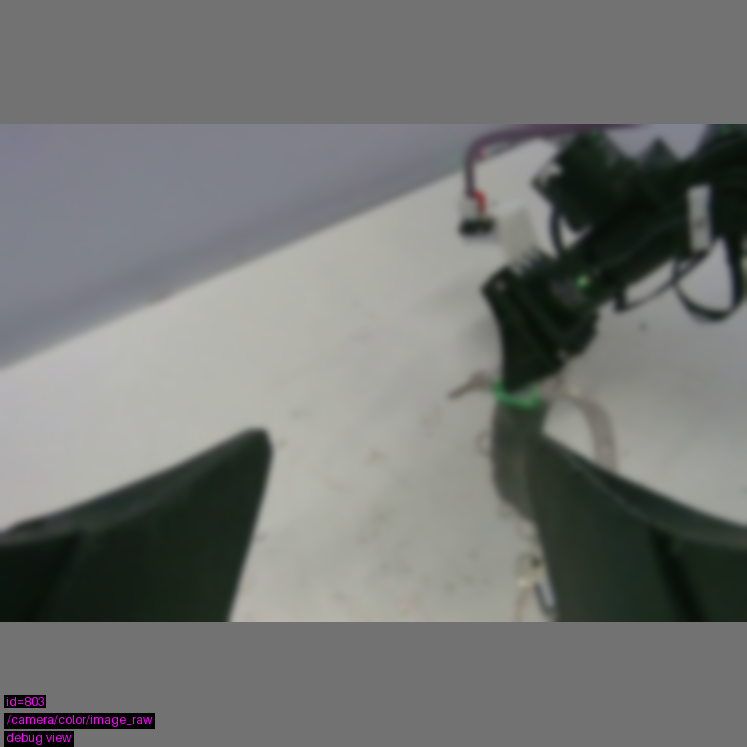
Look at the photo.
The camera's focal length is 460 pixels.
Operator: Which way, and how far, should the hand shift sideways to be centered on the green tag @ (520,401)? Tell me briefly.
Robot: I'd say 113 mm to the right.
